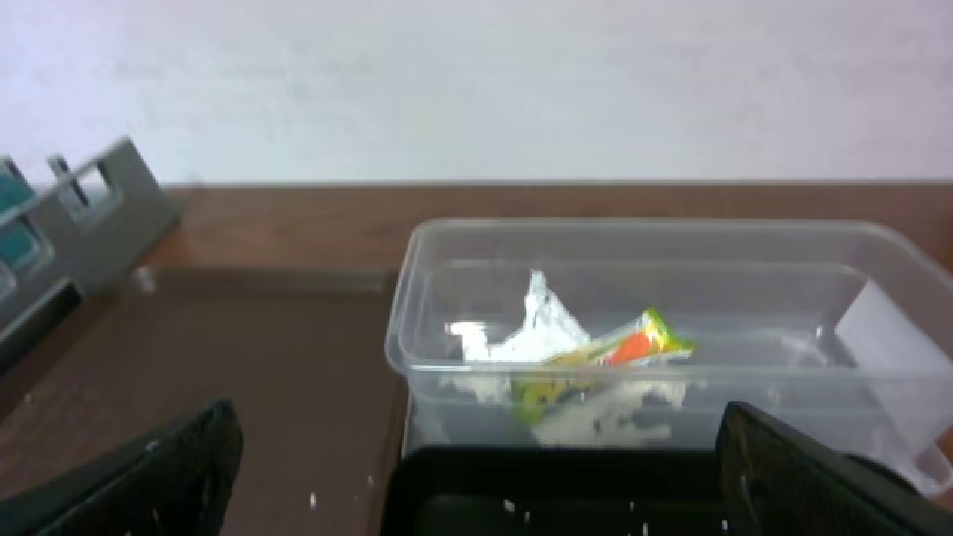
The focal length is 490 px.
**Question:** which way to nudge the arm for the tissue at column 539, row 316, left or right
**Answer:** Right.

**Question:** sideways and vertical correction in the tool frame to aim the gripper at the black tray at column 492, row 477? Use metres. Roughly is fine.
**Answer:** Right: 0.01 metres and down: 0.15 metres.

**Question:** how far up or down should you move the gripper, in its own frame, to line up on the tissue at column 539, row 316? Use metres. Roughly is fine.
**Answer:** Down: 0.11 metres.

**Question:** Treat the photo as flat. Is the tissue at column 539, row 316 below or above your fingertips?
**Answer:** Above.

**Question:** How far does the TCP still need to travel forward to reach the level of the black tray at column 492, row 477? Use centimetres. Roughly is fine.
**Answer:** 13 centimetres.

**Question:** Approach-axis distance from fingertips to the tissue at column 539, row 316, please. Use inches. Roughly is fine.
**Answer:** 9 inches.

